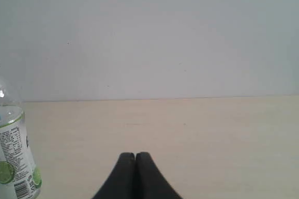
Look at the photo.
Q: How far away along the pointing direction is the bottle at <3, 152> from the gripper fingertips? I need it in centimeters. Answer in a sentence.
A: The along-axis distance from the fingertips to the bottle at <3, 152> works out to 18.2 centimeters.
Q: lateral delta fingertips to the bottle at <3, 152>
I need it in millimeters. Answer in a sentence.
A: The lateral shift required before the jaws line up with the bottle at <3, 152> is 162 millimeters to the left.
